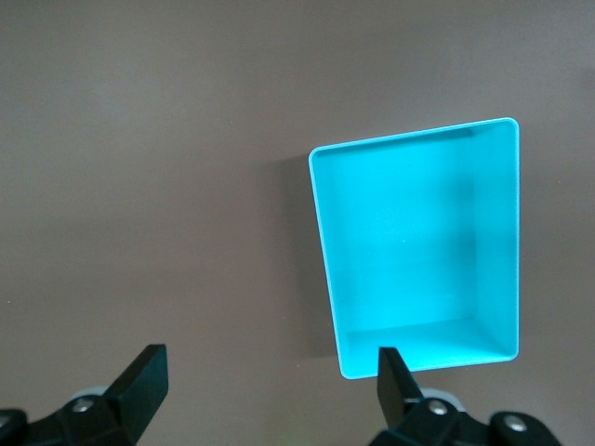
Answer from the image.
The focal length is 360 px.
<question>46 centimetres wide hole, the turquoise bin at 418,206 pass or not
Answer yes or no.</question>
<answer>Yes</answer>
